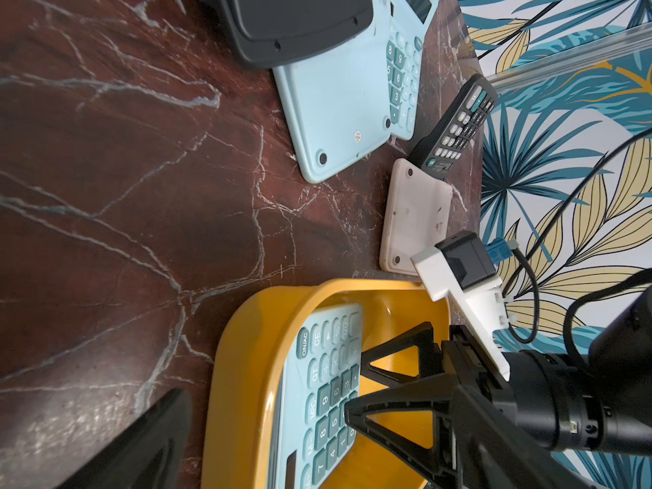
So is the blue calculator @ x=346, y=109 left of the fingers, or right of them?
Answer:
I'd say right.
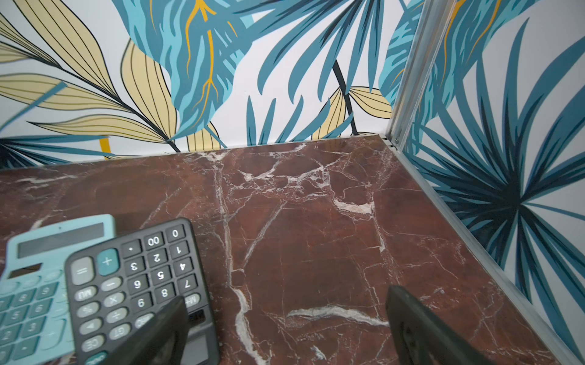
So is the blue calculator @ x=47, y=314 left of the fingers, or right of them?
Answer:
I'd say left.
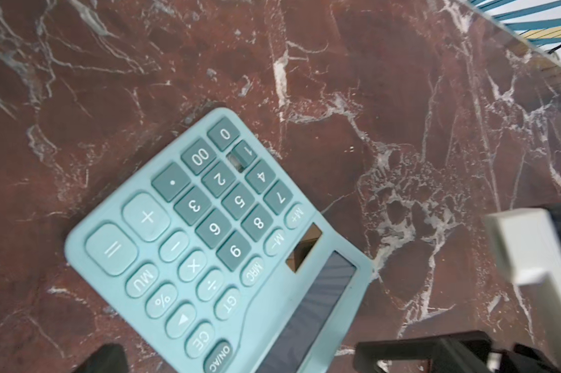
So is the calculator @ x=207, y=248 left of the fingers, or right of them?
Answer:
I'd say left.
